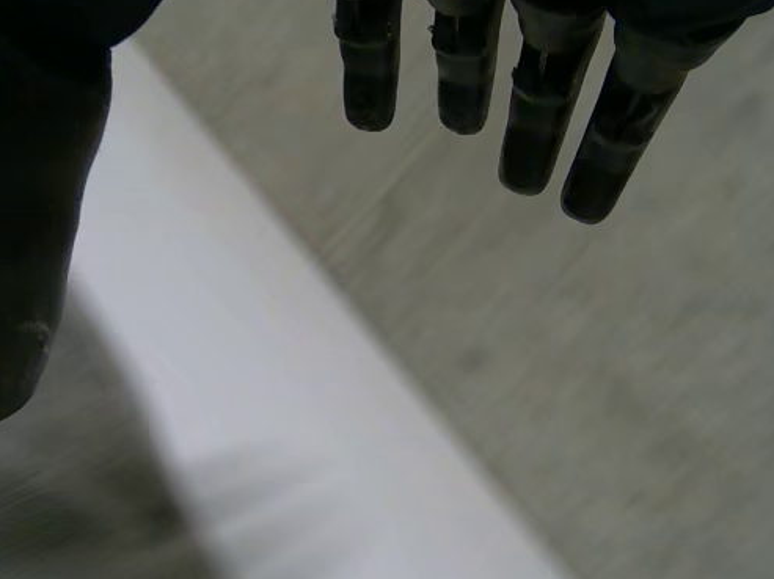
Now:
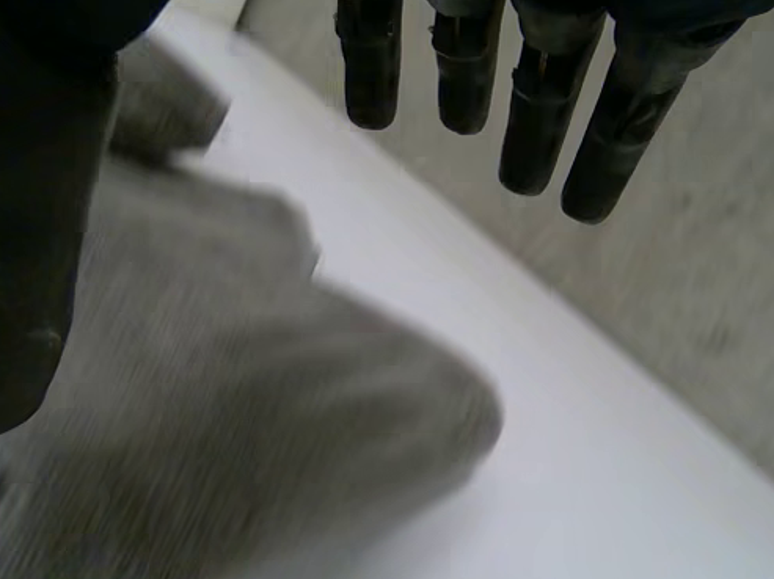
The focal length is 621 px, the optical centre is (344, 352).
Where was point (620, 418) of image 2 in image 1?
[356, 415]
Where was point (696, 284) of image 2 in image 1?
[460, 304]
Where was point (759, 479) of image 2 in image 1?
[485, 490]
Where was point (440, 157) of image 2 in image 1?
[256, 146]
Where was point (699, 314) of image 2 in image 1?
[459, 332]
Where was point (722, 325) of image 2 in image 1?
[477, 345]
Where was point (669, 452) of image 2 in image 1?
[396, 454]
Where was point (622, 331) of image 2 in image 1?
[394, 340]
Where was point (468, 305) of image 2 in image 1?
[225, 285]
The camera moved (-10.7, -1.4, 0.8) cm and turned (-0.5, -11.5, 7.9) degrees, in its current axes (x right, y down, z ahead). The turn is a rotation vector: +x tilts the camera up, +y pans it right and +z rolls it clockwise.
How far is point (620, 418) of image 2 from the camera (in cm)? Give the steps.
Same point in image 1: (356, 415)
Lens distortion: small
Without the rotation = (356, 415) rotated by (0.5, 11.5, -7.9) degrees = (491, 400)
Shift in x = 491 - 620 = -129 px
Pixels from centre = 491 - 344 = 147 px
Depth = (focal length · move right - pixels from centre · move ahead) / shift = (621 · (-10.7) - 147 · 0.8) / (-129) = (-6644.7 - 117.6) / (-129) = -6762.3 / (-129) = 52.4 cm
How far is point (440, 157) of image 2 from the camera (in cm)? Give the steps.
Same point in image 1: (256, 146)
Lens distortion: small
Without the rotation = (256, 146) rotated by (0.5, 11.5, -7.9) degrees = (353, 148)
Shift in x = 353 - 440 = -87 px
Pixels from centre = 353 - 344 = 9 px
Depth = (focal length · move right - pixels from centre · move ahead) / shift = (621 · (-10.7) - 9 · 0.8) / (-87) = (-6644.7 - 7.2) / (-87) = -6651.9 / (-87) = 76.5 cm
